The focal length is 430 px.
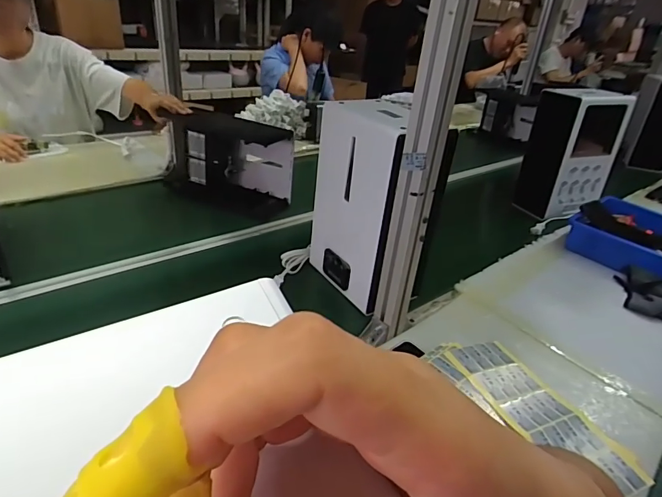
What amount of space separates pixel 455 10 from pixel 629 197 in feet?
4.76

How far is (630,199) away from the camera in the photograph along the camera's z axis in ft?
5.15

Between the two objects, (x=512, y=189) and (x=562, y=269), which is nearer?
(x=562, y=269)

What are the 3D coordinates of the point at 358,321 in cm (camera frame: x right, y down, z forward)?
(5.5, 14.4, 86.0)

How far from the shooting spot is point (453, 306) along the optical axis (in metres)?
0.82

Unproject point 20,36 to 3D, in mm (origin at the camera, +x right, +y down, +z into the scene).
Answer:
(-906, -618, 1262)

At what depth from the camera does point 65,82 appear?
140.0 centimetres

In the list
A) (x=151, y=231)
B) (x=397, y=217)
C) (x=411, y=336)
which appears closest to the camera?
(x=397, y=217)

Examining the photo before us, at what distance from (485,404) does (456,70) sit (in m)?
0.47

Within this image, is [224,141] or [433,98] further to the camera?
[224,141]

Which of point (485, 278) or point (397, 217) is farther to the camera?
point (485, 278)

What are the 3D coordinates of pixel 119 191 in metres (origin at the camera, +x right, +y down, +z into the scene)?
(-0.616, -0.165, 1.260)

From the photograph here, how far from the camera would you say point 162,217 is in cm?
129.5

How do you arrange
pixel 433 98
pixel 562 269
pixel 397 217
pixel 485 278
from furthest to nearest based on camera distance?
1. pixel 562 269
2. pixel 485 278
3. pixel 397 217
4. pixel 433 98

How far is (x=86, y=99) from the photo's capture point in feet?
4.75

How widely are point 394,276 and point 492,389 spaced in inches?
8.83

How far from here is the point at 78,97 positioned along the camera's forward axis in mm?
1439

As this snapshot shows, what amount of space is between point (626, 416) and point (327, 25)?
192.6 centimetres

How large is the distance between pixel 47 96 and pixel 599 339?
1725 millimetres

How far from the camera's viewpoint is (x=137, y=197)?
4.159 ft

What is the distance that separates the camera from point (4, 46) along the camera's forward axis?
48.86 inches

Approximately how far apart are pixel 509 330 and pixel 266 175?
756mm

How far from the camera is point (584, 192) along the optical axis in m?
1.30
